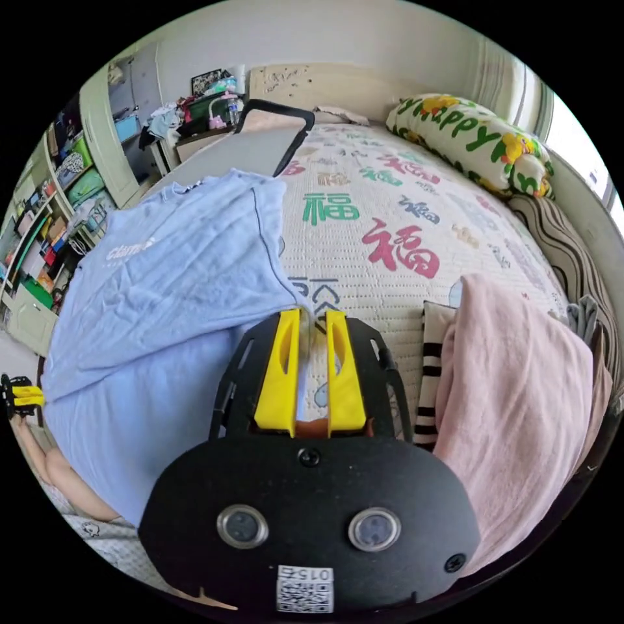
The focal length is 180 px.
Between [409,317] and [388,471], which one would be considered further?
[409,317]

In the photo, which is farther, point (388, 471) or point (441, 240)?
point (441, 240)

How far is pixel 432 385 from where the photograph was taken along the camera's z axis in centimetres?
13.0

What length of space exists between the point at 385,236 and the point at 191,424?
31.8 centimetres

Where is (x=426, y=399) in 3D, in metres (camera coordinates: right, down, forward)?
(0.095, 0.070, 0.127)

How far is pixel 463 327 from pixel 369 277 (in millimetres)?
120

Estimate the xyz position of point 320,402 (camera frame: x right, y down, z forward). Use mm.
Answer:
(6, 73, 147)

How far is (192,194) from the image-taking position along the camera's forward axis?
283 mm

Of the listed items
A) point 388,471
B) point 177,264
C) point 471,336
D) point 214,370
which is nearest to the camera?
point 388,471

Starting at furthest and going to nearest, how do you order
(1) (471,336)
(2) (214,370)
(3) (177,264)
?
(3) (177,264) > (2) (214,370) > (1) (471,336)

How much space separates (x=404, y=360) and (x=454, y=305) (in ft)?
0.33

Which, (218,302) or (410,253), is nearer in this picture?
(218,302)

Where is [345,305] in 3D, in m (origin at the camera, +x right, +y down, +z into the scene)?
(0.033, -0.010, 0.187)

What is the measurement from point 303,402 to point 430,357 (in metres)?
0.12

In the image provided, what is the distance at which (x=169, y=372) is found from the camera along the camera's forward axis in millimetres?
141

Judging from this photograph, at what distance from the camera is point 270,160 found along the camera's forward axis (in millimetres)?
396

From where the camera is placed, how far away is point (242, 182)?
0.975 feet

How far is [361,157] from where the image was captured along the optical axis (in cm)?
42.1

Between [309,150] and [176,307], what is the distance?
624 millimetres

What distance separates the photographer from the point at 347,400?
66mm

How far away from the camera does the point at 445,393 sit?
0.354 feet

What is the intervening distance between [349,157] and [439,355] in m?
0.57

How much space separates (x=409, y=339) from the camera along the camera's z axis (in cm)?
17.1
